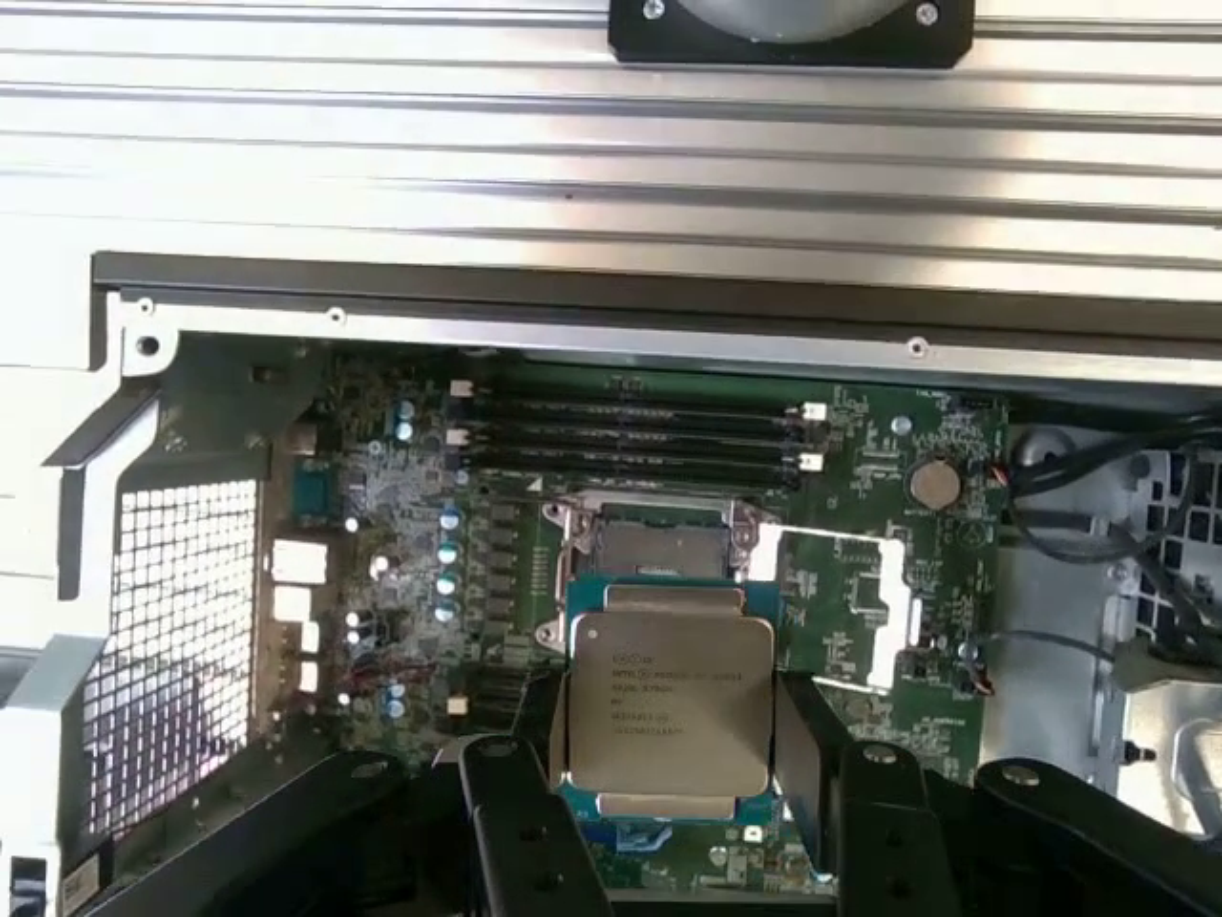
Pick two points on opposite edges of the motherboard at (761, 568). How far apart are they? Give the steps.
True size: about 28.3 cm
Opposite edges: (344, 556), (993, 575)
Size in the image = sqrt((993 - 344)^2 + (575 - 556)^2) = 649 px
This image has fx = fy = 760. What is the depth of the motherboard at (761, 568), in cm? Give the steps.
Distance from the camera = focal length * true size / size in the image = 760 * 28.3 / 649 = 33.1 cm
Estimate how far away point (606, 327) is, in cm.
17.8
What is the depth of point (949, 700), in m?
0.33
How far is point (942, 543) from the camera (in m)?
0.32
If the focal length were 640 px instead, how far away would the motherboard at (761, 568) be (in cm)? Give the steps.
Distance from the camera = focal length * true size / size in the image = 640 * 28.3 / 649 = 27.9 cm
